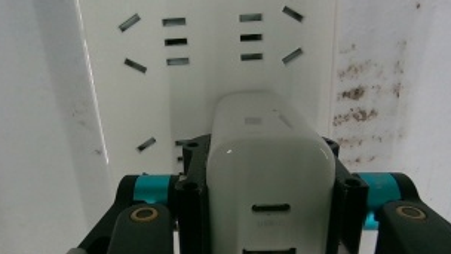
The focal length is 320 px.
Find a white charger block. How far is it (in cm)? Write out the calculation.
Position in the image: (270, 164)
Edges: (209, 202), (330, 202)
Size in pixels = 330 - 209 = 121 px
Real size ≈ 2.8 cm
Depth = focal length * real size / size in pixels = 320 * 2.8 / 121 = 7.4 cm
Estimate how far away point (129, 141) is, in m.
0.118
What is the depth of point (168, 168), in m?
0.123
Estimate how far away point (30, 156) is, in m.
0.146
